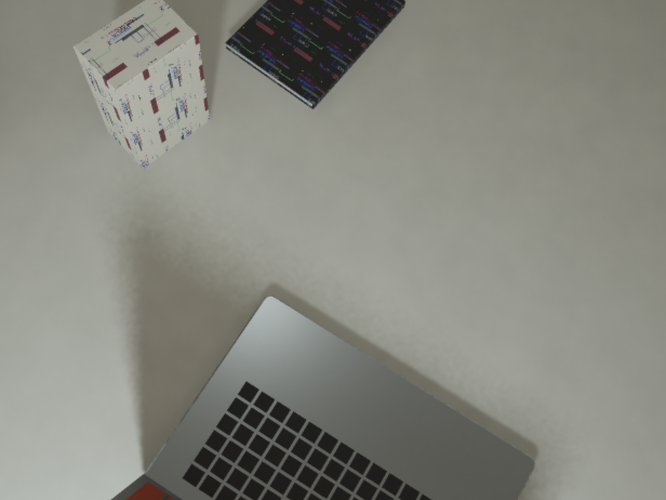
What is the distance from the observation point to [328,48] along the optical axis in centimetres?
87.9

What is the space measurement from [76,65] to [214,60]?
0.16m

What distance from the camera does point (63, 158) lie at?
0.81m

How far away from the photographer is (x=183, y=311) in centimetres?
76.3

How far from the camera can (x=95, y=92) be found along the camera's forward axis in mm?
735

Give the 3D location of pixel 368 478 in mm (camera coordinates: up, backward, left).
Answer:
(-227, -711, -35)

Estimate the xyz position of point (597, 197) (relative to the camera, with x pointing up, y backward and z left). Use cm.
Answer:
(6.3, -85.6, -31.7)

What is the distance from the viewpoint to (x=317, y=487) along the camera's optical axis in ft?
2.31

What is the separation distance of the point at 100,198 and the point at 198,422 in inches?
10.77

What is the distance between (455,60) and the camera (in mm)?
904

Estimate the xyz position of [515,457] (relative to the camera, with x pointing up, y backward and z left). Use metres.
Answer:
(-0.212, -0.731, -0.187)

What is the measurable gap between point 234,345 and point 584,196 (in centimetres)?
44.9

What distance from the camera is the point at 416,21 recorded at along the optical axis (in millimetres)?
918

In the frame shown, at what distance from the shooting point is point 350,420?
728 mm

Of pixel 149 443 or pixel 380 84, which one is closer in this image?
pixel 149 443

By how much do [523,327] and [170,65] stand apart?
464mm

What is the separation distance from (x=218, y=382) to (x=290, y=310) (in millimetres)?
105

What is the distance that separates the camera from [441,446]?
728 mm

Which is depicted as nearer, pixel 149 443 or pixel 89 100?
pixel 149 443

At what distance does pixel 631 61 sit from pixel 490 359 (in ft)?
1.48
